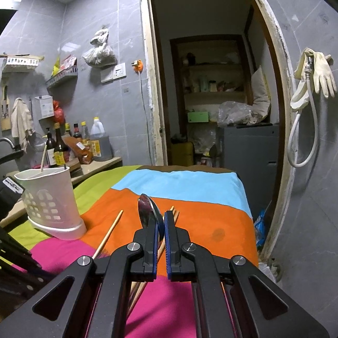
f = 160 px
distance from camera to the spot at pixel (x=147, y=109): 79.2 centimetres
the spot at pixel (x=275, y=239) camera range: 79.5 centimetres
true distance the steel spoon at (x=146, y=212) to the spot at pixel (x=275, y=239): 106.8 centimetres
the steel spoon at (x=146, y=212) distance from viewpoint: 12.4 centimetres
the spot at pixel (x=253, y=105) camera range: 142.0 centimetres
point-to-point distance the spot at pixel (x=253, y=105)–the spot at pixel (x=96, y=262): 180.2 centimetres
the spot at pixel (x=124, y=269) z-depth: 6.0 centimetres
